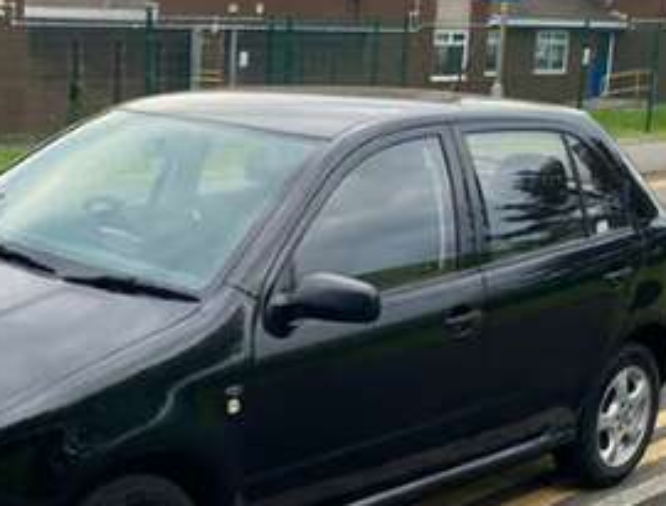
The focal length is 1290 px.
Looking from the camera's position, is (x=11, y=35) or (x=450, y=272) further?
(x=11, y=35)

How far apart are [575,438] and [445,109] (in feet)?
5.01

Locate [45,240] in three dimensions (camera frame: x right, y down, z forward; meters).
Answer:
(-0.98, -0.04, 4.32)

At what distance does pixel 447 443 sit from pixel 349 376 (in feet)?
2.29

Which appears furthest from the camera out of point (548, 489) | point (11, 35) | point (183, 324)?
point (11, 35)

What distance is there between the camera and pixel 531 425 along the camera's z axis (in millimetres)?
5173

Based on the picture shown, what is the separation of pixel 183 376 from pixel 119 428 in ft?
0.93

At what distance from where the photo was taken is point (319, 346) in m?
4.09

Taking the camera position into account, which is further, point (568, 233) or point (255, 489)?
point (568, 233)

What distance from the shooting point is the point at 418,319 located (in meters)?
4.47

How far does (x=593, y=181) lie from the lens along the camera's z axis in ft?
18.3

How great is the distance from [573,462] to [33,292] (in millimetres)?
2703

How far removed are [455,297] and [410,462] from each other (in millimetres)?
602

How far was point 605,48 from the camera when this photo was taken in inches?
1981

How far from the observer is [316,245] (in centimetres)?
420

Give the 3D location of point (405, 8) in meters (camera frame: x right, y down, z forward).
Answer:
(1.97, -6.84, 37.26)

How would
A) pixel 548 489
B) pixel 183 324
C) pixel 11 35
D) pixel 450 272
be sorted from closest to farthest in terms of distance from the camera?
pixel 183 324 < pixel 450 272 < pixel 548 489 < pixel 11 35

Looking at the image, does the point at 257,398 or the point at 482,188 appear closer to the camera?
the point at 257,398

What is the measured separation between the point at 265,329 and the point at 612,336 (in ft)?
6.92

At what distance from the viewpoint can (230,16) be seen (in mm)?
40278

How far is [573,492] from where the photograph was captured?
5654mm

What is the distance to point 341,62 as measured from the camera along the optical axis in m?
25.0

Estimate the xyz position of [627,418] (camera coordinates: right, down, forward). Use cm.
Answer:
(127, 73, 581)
